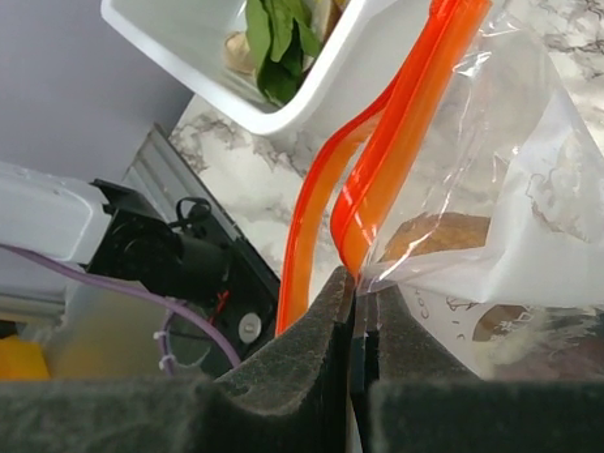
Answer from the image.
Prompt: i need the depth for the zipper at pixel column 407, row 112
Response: 125 mm

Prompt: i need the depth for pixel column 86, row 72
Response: 731 mm

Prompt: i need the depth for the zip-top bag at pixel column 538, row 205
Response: 129 mm

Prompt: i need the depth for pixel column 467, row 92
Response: 130 mm

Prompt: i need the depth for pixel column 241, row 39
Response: 625 mm

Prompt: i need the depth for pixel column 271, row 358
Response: 88 mm

